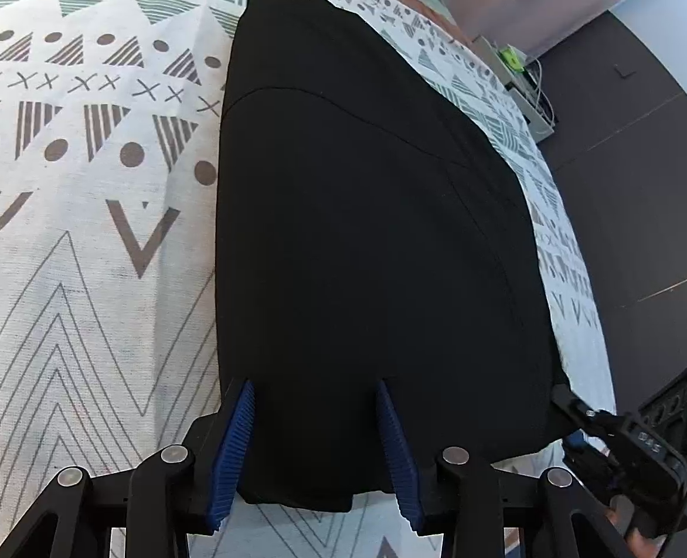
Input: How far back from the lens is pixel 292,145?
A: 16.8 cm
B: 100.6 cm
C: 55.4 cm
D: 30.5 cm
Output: A: 16.8 cm
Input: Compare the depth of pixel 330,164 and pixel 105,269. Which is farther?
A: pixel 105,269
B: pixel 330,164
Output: B: pixel 330,164
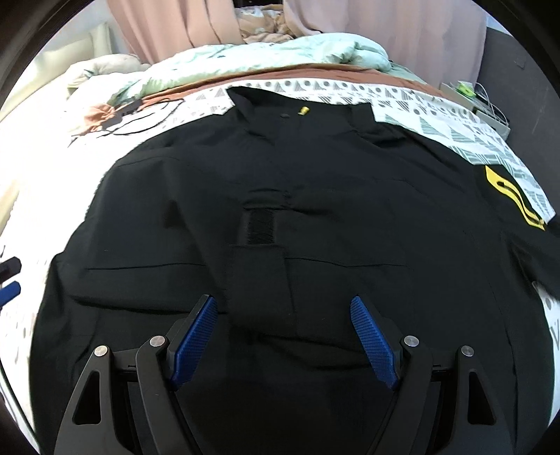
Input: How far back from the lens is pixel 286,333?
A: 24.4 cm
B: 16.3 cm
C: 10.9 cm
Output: C: 10.9 cm
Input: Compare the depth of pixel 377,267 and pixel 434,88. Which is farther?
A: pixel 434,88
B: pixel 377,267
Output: A: pixel 434,88
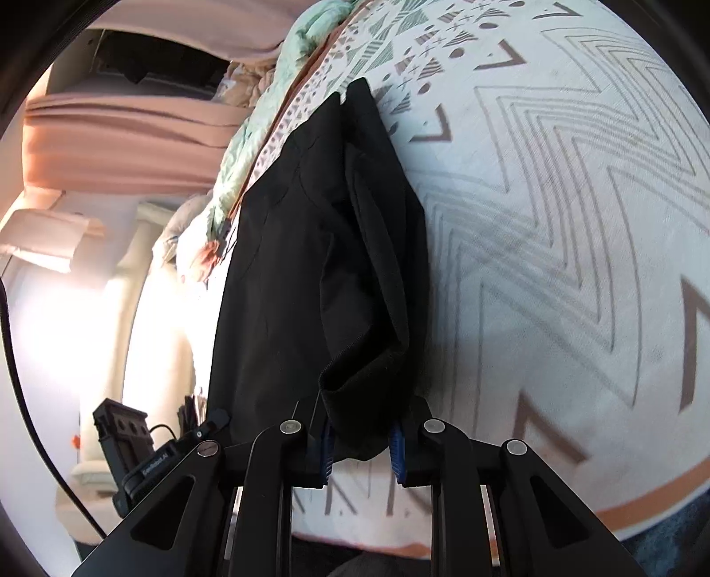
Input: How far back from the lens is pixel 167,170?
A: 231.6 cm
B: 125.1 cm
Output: B: 125.1 cm
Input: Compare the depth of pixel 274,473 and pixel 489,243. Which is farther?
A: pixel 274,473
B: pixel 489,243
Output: B: pixel 489,243
